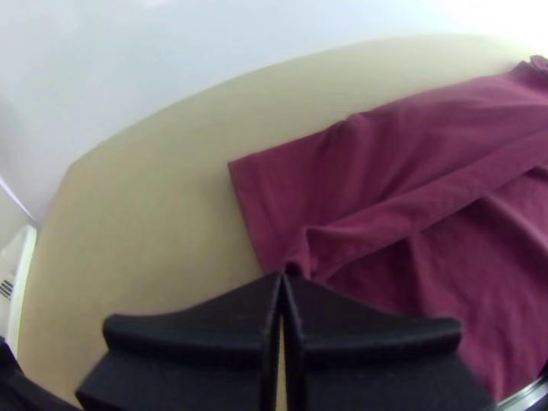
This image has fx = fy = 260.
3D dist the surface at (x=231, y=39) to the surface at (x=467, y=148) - 457 mm.
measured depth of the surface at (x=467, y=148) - 168 mm.
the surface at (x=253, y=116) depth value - 282 mm.
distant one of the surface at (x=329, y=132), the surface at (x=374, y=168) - The surface at (x=329, y=132).
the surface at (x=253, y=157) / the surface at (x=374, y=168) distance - 102 mm.
